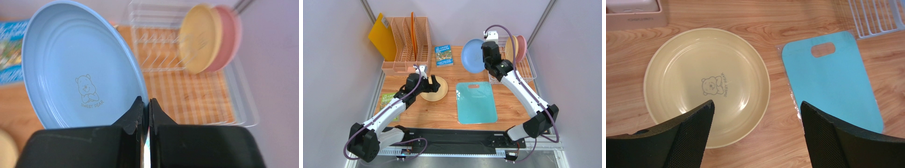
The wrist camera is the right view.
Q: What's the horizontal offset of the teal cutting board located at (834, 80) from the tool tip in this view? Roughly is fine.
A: Right by 8 in
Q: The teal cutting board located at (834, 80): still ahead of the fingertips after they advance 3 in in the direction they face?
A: Yes
